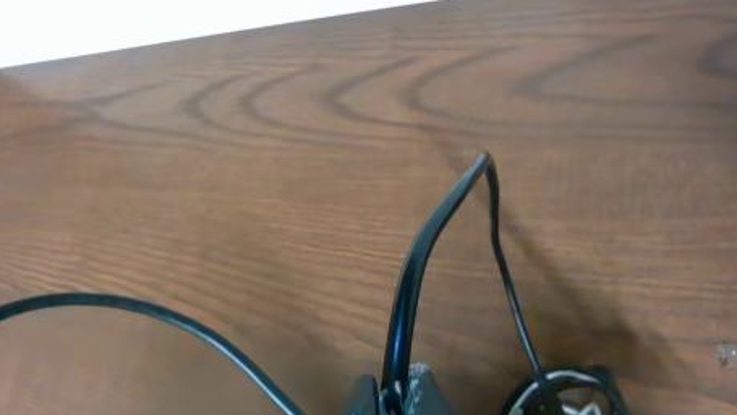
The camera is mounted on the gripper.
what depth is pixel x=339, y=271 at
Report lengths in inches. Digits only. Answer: 18.4
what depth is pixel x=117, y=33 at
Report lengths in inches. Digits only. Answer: 28.6
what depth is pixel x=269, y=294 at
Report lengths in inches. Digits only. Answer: 19.4
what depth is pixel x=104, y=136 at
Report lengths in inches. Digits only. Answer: 27.6
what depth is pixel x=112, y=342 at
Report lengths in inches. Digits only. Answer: 22.2
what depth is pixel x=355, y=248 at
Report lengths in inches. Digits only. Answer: 18.5
